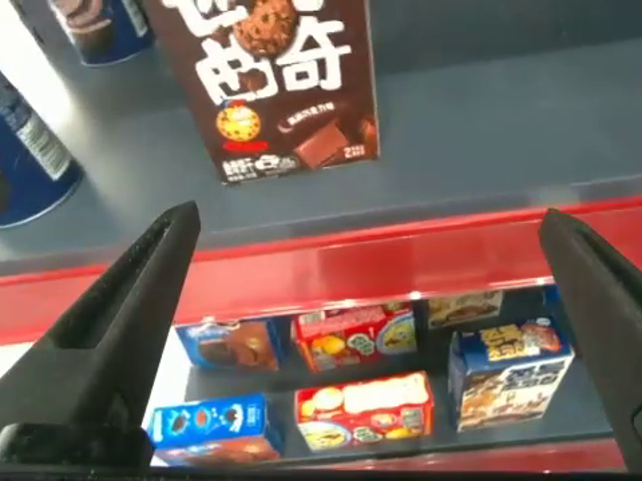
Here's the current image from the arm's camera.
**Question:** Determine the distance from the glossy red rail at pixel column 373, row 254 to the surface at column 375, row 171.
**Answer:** Around 52mm, point to point.

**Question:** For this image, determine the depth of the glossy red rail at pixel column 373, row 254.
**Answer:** Close to 225mm.

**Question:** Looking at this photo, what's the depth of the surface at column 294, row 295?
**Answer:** 237mm, roughly.

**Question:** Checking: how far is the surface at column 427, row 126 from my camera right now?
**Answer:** 270mm from the camera.

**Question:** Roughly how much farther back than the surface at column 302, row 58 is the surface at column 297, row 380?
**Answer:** I'd say 390mm.

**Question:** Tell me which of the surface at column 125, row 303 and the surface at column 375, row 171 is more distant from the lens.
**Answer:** The surface at column 375, row 171 is farther.

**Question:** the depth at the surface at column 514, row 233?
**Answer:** Roughly 219mm from the viewpoint.

